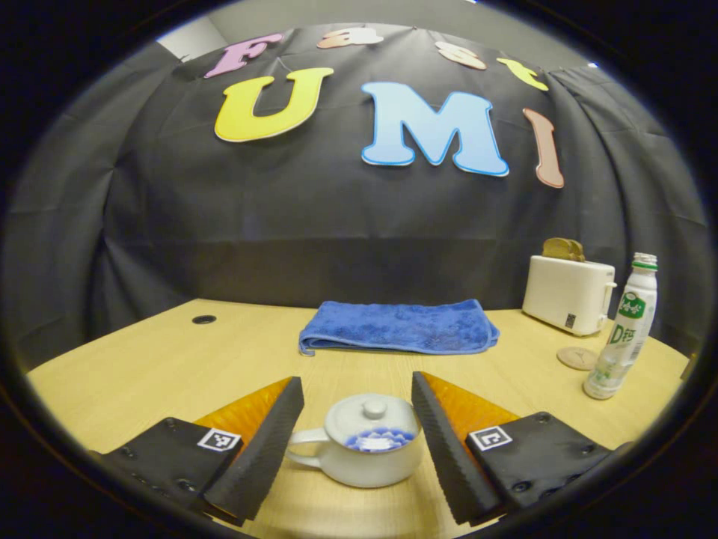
- Say the depth of the surface at column 196, row 325. I need it in millimetres. Roughly is fine. Reply in plain English.
- 422 millimetres from the camera.
- Is the surface at column 557, row 314 nearer to the point the photo was taken from than the surface at column 171, row 195? Reply YES or NO.
- YES
- What depth would a depth sensor at the camera report for the surface at column 386, row 280 (millimetres)? Roughly is fine. Reply in plain English.
- About 553 millimetres from the camera.
- Estimate how far from the lens the surface at column 498, row 239 is. I need it in millimetres. Roughly is fine. Reply in plain English.
- Somewhere near 526 millimetres.
- For this image, determine the depth of the surface at column 346, row 174. I need it in millimetres. Roughly is fine. Reply in plain English.
- I'd estimate 514 millimetres.
